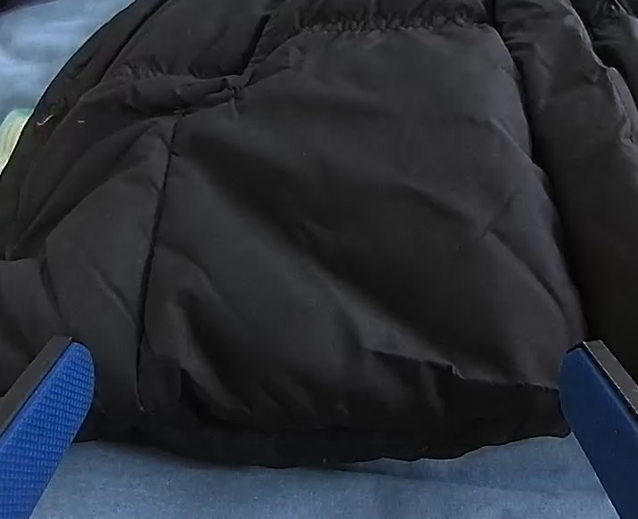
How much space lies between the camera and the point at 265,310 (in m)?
0.177

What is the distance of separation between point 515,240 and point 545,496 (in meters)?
0.127

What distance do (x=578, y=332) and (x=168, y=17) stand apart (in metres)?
0.259

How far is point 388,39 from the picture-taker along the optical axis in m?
0.236

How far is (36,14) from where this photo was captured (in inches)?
15.48

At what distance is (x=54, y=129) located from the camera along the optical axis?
270 millimetres

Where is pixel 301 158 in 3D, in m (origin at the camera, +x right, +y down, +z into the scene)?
(-0.007, -0.039, 0.208)

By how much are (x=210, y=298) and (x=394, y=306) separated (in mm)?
60

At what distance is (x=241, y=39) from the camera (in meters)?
0.266

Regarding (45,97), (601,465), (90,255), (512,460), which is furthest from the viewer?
(45,97)

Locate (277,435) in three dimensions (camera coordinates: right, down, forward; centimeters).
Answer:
(-1.5, 6.3, 18.9)

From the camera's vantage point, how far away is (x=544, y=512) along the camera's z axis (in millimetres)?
213

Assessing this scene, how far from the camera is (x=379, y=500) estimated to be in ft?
0.706

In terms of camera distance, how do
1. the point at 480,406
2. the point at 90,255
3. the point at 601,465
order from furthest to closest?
1. the point at 90,255
2. the point at 480,406
3. the point at 601,465

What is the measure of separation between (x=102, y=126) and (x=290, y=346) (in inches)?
5.92

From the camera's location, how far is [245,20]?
27.0cm

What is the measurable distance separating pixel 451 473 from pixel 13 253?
0.218 metres

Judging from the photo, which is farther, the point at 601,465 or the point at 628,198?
the point at 628,198

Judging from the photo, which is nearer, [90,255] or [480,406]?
[480,406]

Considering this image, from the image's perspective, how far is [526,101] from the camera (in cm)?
21.2

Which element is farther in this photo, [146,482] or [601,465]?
[146,482]

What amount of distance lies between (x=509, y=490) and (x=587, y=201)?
130mm

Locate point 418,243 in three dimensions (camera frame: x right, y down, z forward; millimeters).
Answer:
(33, -5, 182)
